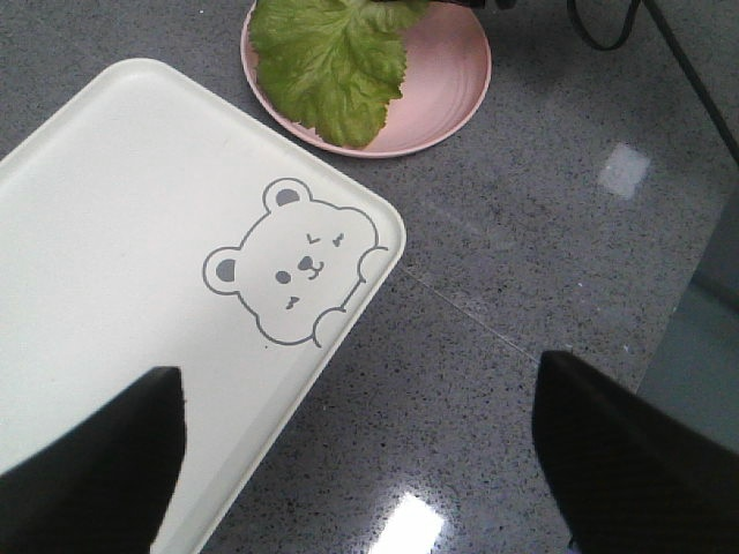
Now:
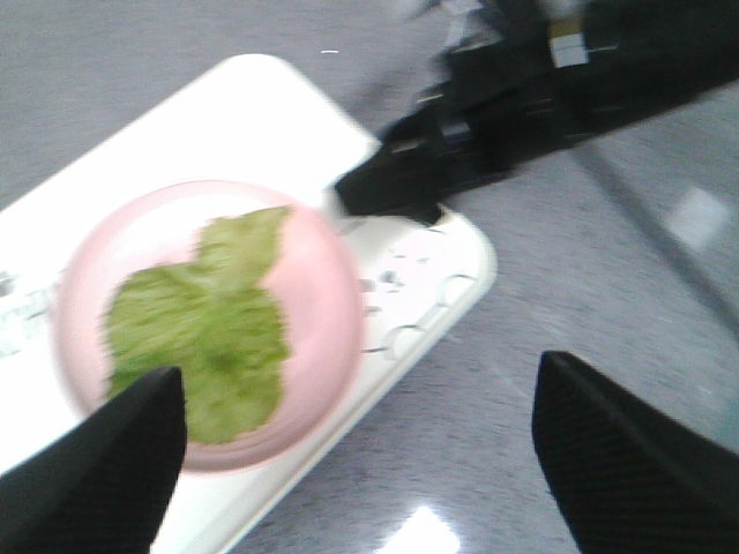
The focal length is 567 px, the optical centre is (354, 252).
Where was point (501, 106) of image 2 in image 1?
moved
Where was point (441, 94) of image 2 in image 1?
moved
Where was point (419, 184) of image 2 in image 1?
moved
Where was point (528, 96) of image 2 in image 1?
moved
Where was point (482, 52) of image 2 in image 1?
moved
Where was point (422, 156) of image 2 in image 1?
moved
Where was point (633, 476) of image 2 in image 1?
on the gripper
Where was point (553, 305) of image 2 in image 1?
[472, 289]
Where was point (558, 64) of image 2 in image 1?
moved
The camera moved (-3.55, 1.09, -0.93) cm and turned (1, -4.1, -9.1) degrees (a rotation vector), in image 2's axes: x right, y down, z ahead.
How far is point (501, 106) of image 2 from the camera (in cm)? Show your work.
In image 1: it moved, so can't triangulate
Depth by eye ≈ 25.7 cm
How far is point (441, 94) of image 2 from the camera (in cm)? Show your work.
In image 1: it moved, so can't triangulate
Depth by eye ≈ 26.7 cm
